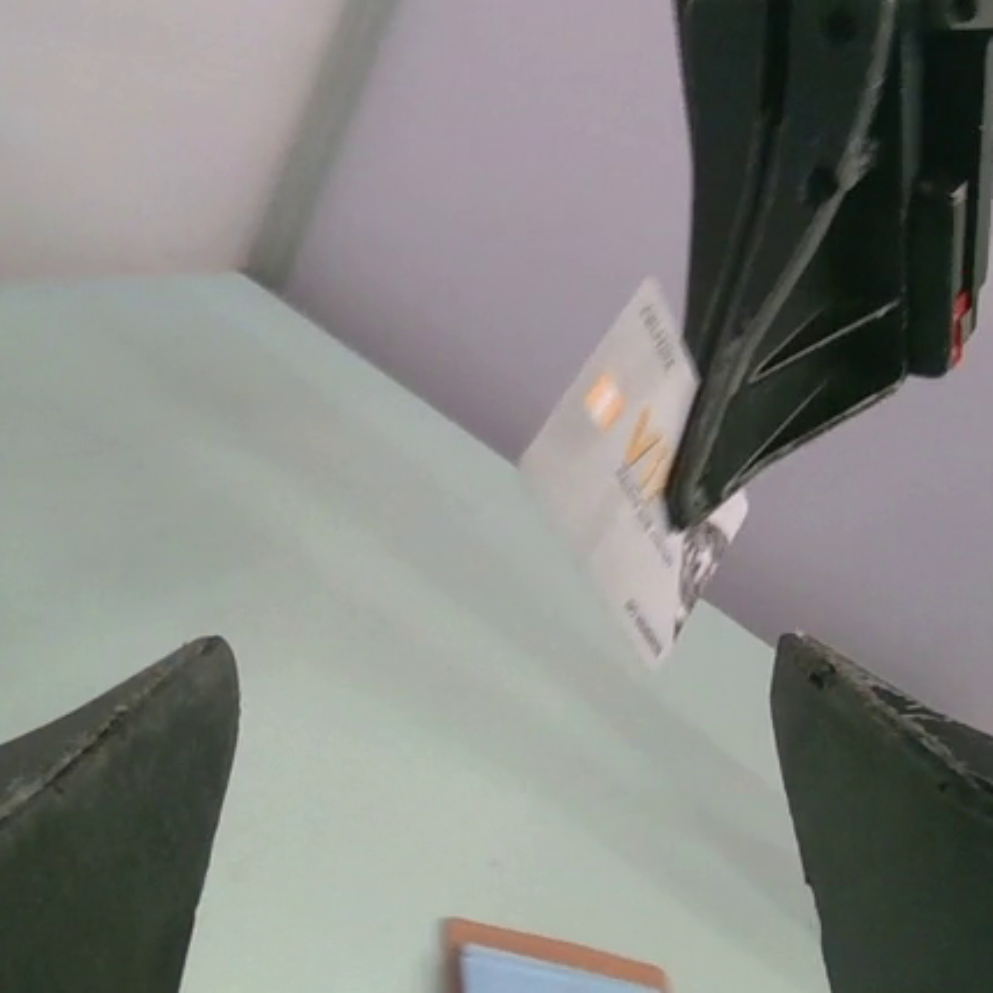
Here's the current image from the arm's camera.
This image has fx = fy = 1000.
### Is the white card still farther away than 10 cm along the line the tool tip is pointing?
No.

### sideways move needed to align with the white card (cm)?
1.8 to the right

